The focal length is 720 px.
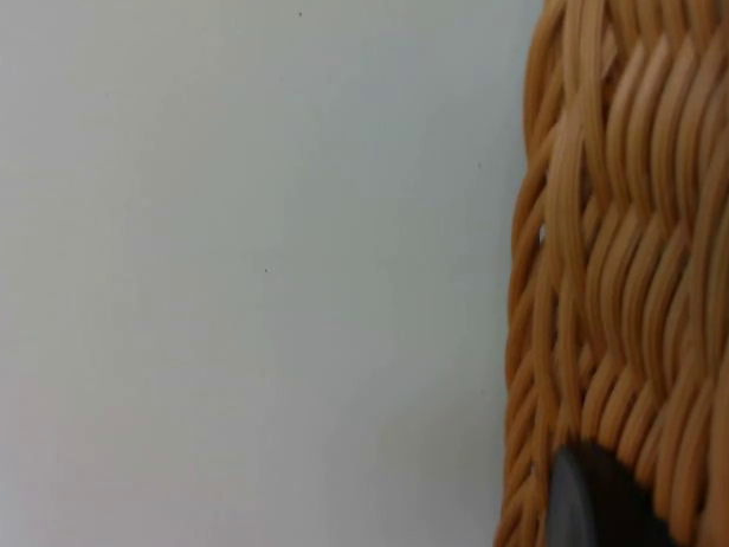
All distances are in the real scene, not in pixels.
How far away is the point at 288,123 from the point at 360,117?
0.02 meters

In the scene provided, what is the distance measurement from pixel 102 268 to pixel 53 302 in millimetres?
15

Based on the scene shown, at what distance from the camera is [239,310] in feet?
0.71

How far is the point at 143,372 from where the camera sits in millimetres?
207

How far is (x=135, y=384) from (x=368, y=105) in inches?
4.24

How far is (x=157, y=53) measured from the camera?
19.2 cm

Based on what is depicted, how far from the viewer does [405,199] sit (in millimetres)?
237

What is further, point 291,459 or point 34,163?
point 291,459

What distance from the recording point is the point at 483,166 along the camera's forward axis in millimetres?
250

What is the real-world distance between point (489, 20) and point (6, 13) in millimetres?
143

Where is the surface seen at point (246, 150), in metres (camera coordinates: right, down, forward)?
(-0.034, -0.035, 0.209)

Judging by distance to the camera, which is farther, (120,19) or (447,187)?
(447,187)

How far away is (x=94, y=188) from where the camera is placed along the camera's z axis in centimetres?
19.1

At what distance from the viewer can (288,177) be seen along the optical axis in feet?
0.71

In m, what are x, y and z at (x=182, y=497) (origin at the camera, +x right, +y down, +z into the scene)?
(-0.055, 0.069, 0.222)

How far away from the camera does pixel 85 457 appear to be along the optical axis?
205 mm

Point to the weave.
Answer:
[620,225]
